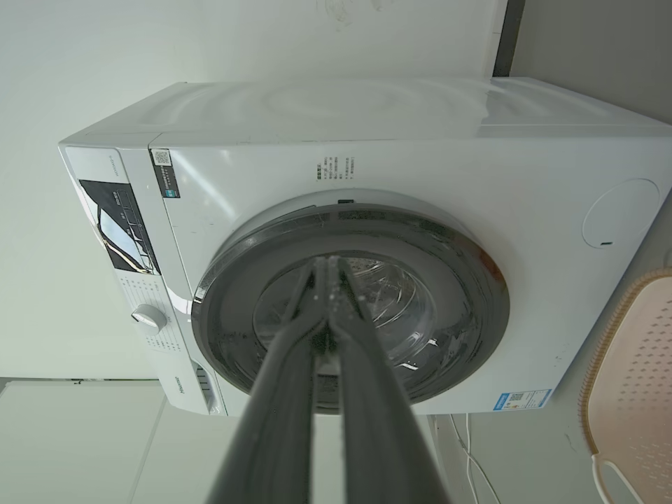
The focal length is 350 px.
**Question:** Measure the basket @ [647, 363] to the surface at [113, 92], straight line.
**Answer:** ~126.7 centimetres

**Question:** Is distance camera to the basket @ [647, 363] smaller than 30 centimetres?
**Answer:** No

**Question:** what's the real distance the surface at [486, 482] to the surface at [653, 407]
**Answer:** ~77.1 centimetres

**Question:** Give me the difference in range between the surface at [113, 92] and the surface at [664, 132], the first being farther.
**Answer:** ~45.5 centimetres

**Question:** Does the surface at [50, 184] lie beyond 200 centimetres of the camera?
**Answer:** No

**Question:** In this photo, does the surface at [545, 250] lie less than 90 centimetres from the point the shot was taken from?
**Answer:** Yes

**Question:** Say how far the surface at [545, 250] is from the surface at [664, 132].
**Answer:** ~21.3 centimetres

